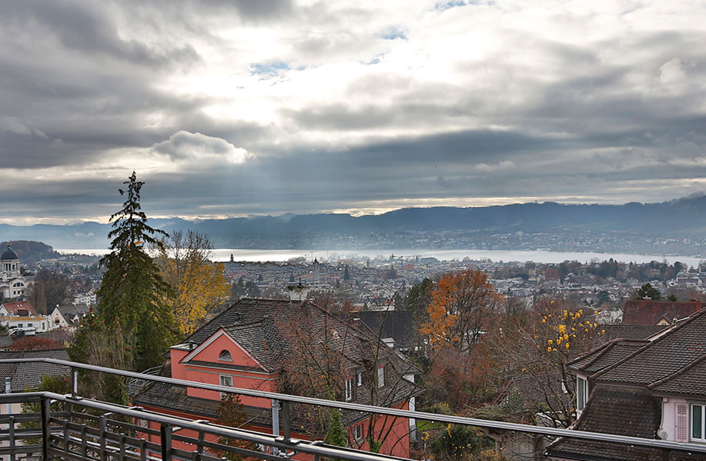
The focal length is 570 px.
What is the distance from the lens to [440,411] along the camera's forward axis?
76.8 ft

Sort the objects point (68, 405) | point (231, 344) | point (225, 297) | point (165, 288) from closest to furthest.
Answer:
1. point (68, 405)
2. point (231, 344)
3. point (165, 288)
4. point (225, 297)

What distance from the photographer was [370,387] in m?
17.0

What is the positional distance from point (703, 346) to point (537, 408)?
5.70 m

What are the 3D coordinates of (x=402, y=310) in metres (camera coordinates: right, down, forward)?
(4.63, 7.46, 52.84)

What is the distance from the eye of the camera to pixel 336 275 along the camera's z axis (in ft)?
241

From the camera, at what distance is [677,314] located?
3392cm

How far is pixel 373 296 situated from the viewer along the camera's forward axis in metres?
55.3

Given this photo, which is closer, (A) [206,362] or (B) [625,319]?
(A) [206,362]

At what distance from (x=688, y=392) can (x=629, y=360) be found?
87.3 inches

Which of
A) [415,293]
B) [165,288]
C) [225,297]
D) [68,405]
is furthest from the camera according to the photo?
[415,293]

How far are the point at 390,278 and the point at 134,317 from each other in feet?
160

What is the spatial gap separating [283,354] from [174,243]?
59.6 ft

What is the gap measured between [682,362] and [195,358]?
44.6ft

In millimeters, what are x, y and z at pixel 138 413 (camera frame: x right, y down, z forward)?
(-1444, 1236, 3832)

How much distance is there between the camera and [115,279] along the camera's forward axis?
26.0 meters

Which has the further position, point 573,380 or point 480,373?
point 480,373

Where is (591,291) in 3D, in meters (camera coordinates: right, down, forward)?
(30.84, 7.90, 73.05)

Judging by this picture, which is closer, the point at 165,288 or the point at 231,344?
the point at 231,344

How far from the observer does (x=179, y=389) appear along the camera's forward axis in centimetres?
1780

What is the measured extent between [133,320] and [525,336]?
53.8ft

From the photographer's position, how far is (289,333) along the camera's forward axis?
1725 cm

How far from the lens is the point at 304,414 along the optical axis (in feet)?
48.2
